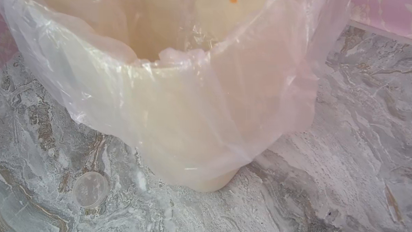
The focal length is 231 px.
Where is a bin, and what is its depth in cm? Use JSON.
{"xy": [193, 115], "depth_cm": 12.6}
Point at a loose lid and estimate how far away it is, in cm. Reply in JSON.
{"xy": [89, 190], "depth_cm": 37.9}
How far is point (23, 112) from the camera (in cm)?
46.5
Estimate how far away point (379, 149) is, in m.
0.357
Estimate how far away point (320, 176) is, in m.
0.349
